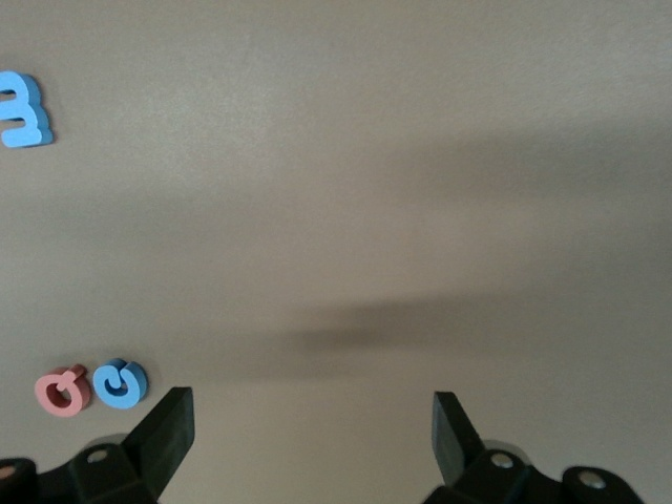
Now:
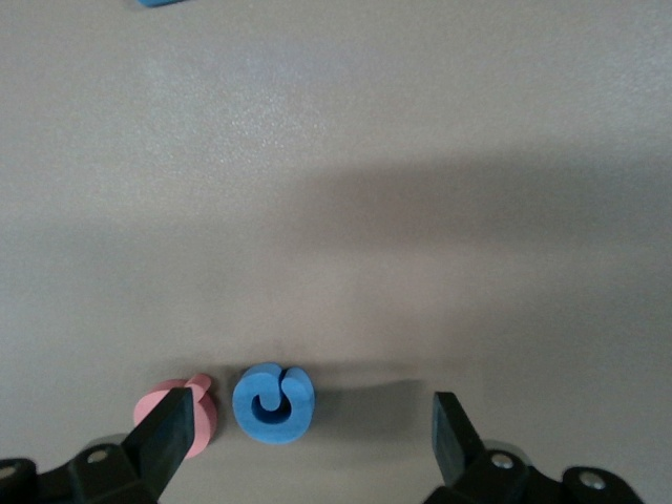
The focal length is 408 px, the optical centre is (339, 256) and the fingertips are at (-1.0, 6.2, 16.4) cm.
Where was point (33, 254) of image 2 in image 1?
out of view
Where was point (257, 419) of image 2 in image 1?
[108, 393]
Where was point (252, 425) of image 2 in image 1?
[105, 397]
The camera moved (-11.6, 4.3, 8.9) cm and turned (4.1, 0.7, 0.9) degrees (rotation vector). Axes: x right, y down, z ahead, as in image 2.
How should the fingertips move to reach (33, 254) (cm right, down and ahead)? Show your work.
Same point in image 1: out of view, so can't triangulate
Estimated depth ≈ 16.1 cm
Right of the camera = (x - centre x) * depth / focal length = (33 - 339) * 16.1 / 408 = -12.1 cm
Down from the camera = (y - centre y) * depth / focal length = (254 - 256) * 16.1 / 408 = -0.1 cm
Offset = (right, down, depth) - fingertips = (-12.1, -0.1, 16.1) - (-1.0, 6.2, 16.4) = (-11.1, -6.3, -0.3) cm
Between the fingers? no
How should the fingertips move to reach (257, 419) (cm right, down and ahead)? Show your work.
Same point in image 1: (108, 393)
Lens distortion: small
With the camera's turn undone = (108, 393) rotated by (-4.1, -0.7, -0.9) degrees = (97, 431)
Parallax in x = 97 - 257 = -160 px
Pixels from centre = 97 - 339 = -242 px
Depth = (focal length * move right - pixels from centre * move ahead) / parallax = (408 * (-11.6) - (-242) * 8.9) / (-160) = (-4732.8 - (-2153.8)) / (-160) = -2579 / (-160) = 16.1 cm
Right of the camera = (x - centre x) * depth / focal length = (257 - 339) * 16.1 / 408 = -3.2 cm
Down from the camera = (y - centre y) * depth / focal length = (419 - 256) * 16.1 / 408 = 6.4 cm
Offset = (right, down, depth) - fingertips = (-3.2, 6.4, 16.1) - (-1.0, 6.2, 16.4) = (-2.2, 0.2, -0.3) cm
Between the fingers? maybe
